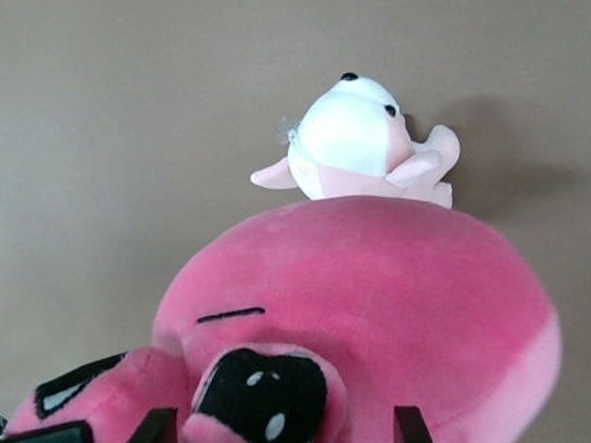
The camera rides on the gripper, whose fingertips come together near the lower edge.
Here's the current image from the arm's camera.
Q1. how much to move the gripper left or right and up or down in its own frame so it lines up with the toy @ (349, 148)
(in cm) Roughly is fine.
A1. right by 4 cm, up by 10 cm

